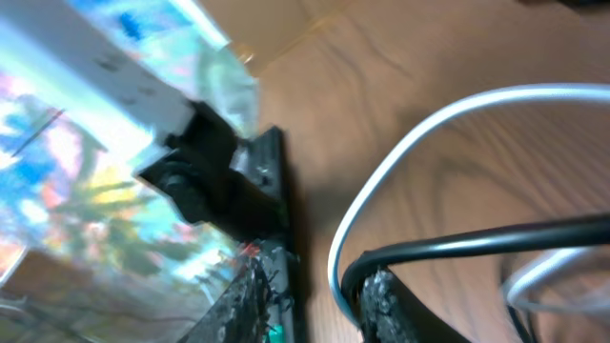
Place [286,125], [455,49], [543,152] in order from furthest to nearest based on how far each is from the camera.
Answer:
[286,125], [455,49], [543,152]

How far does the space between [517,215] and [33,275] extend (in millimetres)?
1465

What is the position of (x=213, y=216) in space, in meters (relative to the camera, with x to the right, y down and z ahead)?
(-0.083, 0.044, 0.290)

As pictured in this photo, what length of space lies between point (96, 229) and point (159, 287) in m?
0.40

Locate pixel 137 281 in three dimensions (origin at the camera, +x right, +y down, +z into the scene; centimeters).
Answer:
(-69.9, 47.4, 130.6)

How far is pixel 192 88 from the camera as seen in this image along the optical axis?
0.84 metres

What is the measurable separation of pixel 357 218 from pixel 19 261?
1.33 metres

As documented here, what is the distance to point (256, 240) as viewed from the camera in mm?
325

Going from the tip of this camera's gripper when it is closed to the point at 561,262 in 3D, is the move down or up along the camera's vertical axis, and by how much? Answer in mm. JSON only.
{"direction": "down", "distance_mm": 22}

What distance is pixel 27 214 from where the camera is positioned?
1024 millimetres

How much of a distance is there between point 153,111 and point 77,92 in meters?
0.05

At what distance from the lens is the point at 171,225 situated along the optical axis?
1.14m

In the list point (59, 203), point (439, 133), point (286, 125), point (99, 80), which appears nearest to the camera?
point (99, 80)

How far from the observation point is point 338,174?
0.37 metres

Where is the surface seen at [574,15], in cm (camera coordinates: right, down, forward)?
(27.0, -15.3, 30.4)

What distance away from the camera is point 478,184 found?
25.4 cm

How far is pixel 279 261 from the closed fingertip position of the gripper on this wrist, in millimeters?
210

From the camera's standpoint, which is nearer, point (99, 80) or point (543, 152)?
point (99, 80)

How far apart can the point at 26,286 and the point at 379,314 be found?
145.5 centimetres

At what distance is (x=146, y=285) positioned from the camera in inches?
52.17

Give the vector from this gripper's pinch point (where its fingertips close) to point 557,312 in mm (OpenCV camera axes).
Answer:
(147, 47, 82)

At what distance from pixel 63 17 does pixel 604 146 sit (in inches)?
15.10

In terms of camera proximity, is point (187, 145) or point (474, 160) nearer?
point (187, 145)

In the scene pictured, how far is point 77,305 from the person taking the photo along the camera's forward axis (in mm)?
1219

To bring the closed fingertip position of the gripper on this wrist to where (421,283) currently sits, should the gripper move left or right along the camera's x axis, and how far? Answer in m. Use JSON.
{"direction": "right", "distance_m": 0.091}

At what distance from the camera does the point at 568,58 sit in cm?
27.7

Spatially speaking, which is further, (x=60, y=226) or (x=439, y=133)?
(x=60, y=226)
